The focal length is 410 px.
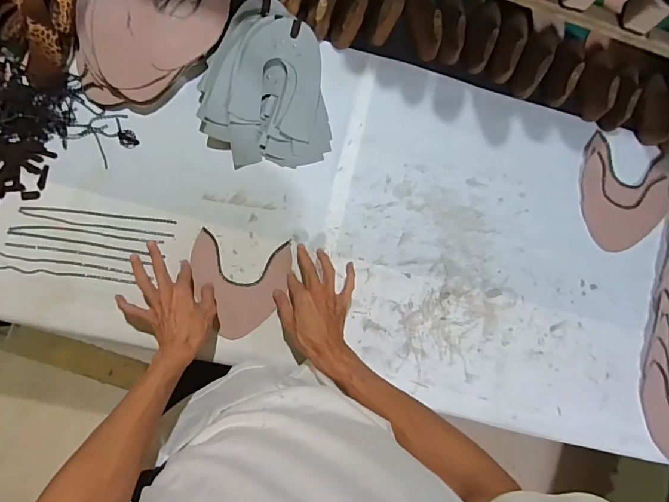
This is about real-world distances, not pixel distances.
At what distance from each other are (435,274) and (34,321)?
659mm

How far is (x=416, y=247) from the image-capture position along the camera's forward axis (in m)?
0.726

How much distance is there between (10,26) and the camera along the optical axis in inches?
22.59

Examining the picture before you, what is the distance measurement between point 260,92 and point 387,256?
342 millimetres

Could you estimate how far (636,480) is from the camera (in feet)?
5.332

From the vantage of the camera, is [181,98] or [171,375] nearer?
[171,375]

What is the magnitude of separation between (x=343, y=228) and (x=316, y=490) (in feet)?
1.509

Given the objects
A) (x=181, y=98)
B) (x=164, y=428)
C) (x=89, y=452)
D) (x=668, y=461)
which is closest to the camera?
(x=89, y=452)

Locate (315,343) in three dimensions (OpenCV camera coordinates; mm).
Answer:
(-27, 127, 565)

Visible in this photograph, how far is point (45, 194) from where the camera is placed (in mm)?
627

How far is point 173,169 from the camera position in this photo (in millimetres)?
663

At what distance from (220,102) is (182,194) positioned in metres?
0.160

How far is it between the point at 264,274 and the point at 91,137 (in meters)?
0.362

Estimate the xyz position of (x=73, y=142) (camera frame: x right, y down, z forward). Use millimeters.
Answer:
(-425, -177, 638)

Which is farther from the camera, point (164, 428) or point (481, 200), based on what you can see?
point (481, 200)

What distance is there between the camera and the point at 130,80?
24.88 inches

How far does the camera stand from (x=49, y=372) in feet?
4.182

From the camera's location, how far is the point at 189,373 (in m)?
0.640

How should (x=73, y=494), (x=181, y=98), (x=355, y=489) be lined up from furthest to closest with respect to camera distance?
1. (x=181, y=98)
2. (x=73, y=494)
3. (x=355, y=489)

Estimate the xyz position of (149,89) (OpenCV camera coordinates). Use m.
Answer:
(-0.298, -0.260, 0.639)

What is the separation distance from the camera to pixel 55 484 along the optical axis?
0.337m

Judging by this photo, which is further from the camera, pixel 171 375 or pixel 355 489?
pixel 171 375

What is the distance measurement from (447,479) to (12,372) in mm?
1420
